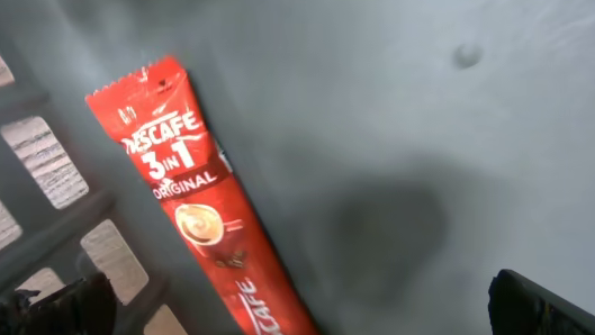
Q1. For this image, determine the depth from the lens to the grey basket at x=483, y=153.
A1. Maybe 4.6 inches.

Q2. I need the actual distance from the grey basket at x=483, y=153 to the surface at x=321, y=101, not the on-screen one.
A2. My estimate is 2.2 inches.

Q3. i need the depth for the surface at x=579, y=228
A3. Its depth is about 4.8 inches.

